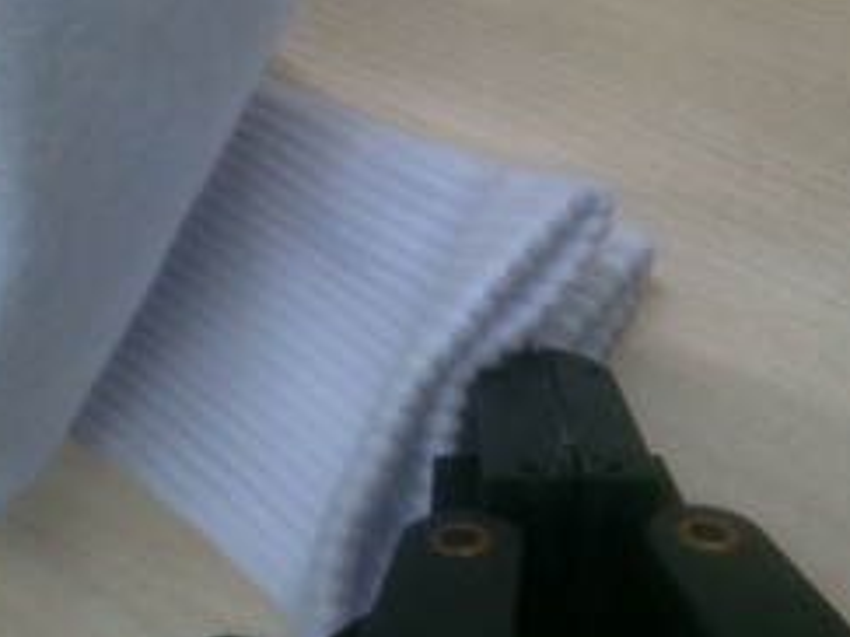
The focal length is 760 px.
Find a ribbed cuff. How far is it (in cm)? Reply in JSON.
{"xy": [341, 376], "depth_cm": 10.5}
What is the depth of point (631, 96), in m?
0.13
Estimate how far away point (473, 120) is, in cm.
13.5
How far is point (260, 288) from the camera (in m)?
0.12
